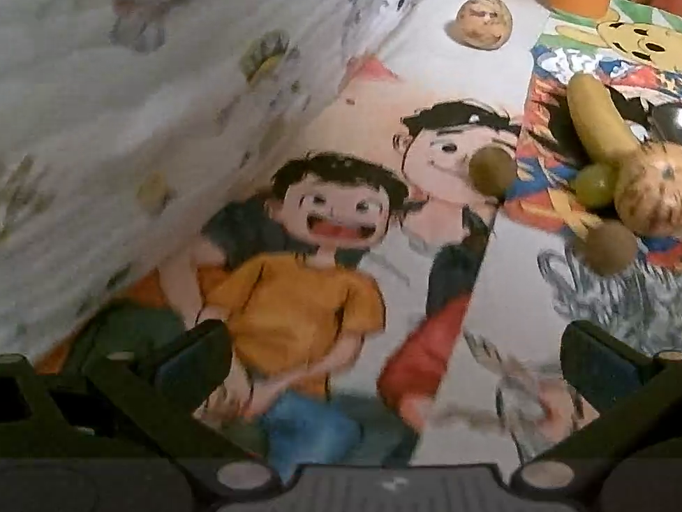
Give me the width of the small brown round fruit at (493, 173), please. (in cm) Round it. About 3 cm across.
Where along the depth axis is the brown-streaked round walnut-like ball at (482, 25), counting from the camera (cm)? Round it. That's 44 cm.
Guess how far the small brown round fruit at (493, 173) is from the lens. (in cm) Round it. About 29 cm from the camera.
